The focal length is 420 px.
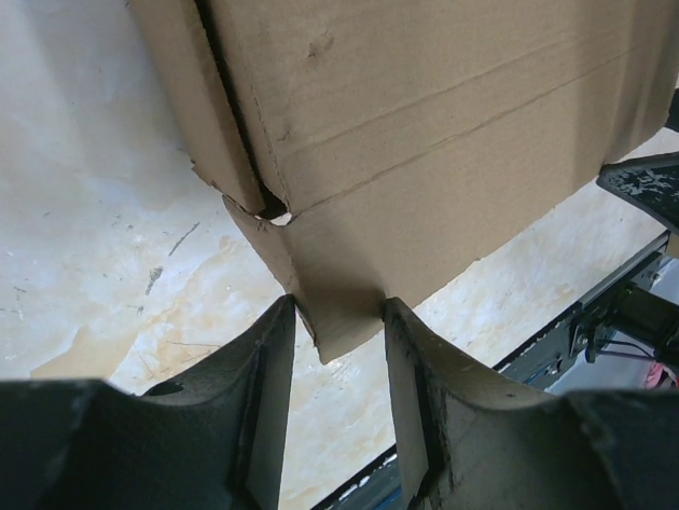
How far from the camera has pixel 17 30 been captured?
128 mm

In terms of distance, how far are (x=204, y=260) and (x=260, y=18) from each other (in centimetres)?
12.7

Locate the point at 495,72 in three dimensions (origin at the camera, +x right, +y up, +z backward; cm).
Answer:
(5.2, 6.1, -13.9)

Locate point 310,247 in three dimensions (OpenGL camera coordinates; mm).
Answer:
(-8, 2, -125)

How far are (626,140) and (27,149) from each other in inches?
10.71

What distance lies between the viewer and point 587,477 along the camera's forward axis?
3.4 cm

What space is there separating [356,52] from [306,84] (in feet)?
0.05

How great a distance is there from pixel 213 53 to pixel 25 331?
5.46 inches

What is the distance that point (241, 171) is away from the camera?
4.73 inches

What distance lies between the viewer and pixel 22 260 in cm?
15.5

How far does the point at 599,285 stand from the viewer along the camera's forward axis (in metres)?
0.52

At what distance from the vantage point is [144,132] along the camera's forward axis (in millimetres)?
159

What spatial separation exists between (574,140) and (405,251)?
0.341 feet

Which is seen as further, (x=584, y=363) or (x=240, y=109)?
(x=584, y=363)

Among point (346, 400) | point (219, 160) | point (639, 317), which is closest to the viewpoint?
point (219, 160)

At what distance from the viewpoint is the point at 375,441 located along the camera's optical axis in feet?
1.20

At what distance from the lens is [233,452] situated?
66 millimetres

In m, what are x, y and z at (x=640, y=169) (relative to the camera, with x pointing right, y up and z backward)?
(0.145, 0.041, -0.199)

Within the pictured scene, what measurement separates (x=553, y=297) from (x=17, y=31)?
0.47m

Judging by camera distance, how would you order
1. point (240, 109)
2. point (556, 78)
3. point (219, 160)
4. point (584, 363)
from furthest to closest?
point (584, 363) → point (556, 78) → point (219, 160) → point (240, 109)

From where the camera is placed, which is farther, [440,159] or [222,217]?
[222,217]

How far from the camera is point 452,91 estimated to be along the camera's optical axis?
131mm

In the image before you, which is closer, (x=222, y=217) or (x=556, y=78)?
(x=556, y=78)
